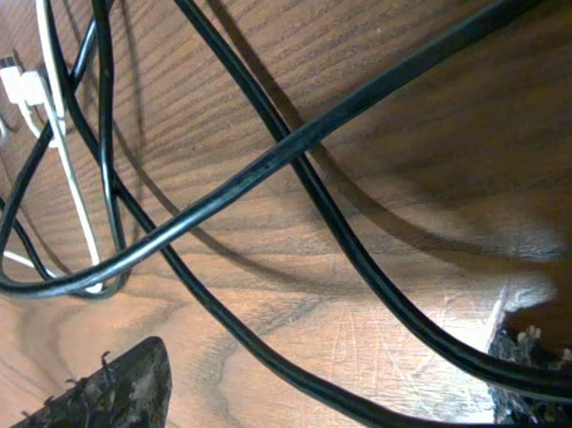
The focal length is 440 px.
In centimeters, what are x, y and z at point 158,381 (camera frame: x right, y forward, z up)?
(-2.5, 8.7, -3.3)

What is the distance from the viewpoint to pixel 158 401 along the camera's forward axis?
3.45 inches

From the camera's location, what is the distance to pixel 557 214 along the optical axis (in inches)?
3.00

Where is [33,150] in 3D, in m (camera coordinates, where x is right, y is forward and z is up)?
(-0.131, 0.238, 0.033)

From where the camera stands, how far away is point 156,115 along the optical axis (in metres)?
0.160

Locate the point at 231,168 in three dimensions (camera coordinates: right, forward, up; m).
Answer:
(-0.016, 0.138, 0.014)

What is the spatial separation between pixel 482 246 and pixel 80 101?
7.11 inches

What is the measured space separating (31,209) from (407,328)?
0.862 ft

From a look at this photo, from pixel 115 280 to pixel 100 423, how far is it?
16.1cm

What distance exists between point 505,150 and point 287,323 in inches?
3.35

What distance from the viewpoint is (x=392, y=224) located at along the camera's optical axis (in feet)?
0.334

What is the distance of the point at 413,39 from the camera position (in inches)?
3.44

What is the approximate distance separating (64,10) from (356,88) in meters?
0.150

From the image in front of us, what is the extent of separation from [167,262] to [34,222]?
154 mm

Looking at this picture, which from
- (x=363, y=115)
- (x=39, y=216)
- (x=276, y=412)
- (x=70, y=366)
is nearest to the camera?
(x=363, y=115)

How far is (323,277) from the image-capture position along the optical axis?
0.400 feet

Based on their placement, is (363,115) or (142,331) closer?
(363,115)

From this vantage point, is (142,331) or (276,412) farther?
(142,331)

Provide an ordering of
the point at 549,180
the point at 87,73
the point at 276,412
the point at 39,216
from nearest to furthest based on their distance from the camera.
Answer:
the point at 549,180 < the point at 276,412 < the point at 87,73 < the point at 39,216

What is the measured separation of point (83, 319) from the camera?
0.273 m

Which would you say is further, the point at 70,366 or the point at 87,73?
the point at 70,366

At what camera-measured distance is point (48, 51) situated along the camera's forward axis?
193 mm

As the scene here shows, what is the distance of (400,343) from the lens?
109mm
